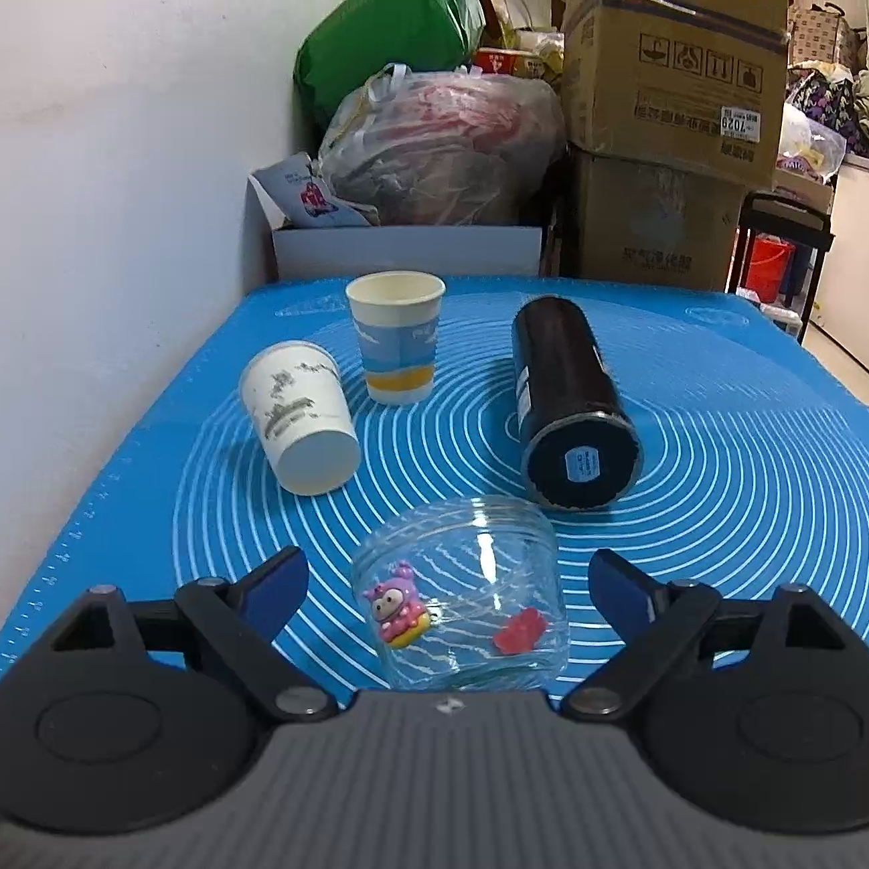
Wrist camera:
Would the white paper cup seen at (290, 387) appear on the left or right if this photo were shown mirrored? -> right
Asked which side of the white paper cup seen at (290, 387) the black cylinder seen at (581, 447) is on, which answer would be the truth, right or left? -> right
Suppose a half-photo thumbnail must include the black cylinder seen at (581, 447). Which half, right or left, should it show? -> right
